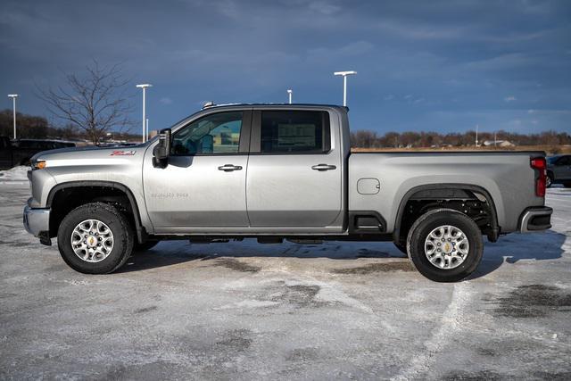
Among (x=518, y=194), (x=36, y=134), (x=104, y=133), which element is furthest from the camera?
(x=36, y=134)

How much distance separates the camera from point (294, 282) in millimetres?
5246

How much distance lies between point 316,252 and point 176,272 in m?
2.18

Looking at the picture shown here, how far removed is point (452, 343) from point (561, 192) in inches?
698

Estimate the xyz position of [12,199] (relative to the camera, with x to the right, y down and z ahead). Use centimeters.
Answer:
(-830, 27, 1407)

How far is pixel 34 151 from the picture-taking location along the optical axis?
78.8 ft

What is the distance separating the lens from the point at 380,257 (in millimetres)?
6656

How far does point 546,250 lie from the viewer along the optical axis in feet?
23.4

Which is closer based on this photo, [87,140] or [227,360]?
[227,360]

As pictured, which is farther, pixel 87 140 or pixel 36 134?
pixel 36 134

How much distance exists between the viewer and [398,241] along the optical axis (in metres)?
5.44

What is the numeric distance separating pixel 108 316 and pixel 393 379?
2.55 m

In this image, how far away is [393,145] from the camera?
28688 mm

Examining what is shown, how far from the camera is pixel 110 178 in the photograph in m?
5.42

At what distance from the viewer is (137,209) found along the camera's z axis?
5469 millimetres

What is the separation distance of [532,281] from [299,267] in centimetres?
276

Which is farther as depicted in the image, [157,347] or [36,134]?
[36,134]

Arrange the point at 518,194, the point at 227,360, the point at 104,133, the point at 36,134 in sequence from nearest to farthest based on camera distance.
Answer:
the point at 227,360 < the point at 518,194 < the point at 104,133 < the point at 36,134

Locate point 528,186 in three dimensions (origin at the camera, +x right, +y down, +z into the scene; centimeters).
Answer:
(273, -4, 519)

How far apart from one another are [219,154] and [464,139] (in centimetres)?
3851

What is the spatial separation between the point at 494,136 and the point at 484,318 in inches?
2073

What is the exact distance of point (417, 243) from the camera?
5250mm

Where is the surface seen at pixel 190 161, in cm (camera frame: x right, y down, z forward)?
(-111, -34, 539)
